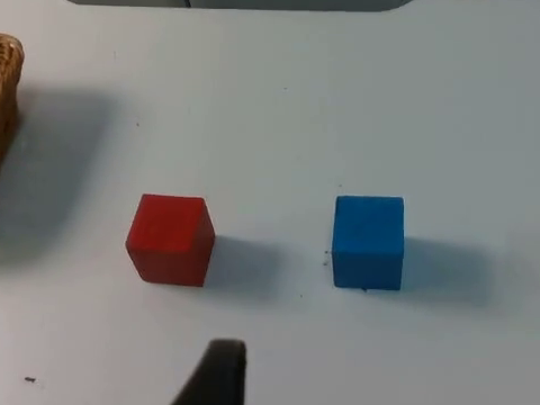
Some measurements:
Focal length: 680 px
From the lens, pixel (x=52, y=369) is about 502 mm away.
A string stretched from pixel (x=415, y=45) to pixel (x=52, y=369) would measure 435 mm.
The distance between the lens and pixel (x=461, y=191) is 552 mm.
